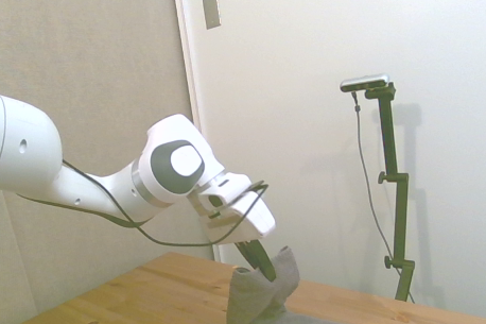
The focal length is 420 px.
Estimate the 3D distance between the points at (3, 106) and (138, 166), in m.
0.216
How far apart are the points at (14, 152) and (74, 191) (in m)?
0.168
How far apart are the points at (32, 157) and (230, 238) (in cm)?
39.1
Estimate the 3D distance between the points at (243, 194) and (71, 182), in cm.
26.7
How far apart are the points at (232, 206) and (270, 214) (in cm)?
6.3
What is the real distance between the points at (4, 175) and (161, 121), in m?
0.285
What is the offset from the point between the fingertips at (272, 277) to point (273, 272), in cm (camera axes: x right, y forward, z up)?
0.1, -0.8, 1.1
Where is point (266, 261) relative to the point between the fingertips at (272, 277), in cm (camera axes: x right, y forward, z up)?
-1.1, -1.6, 3.2
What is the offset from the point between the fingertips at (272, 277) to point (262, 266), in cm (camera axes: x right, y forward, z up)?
-1.9, -2.1, 2.5
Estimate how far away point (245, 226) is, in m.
0.708
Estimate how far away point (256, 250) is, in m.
0.760
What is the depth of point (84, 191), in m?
0.643
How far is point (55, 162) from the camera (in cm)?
51.4
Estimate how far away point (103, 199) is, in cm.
67.2
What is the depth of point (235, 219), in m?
0.726
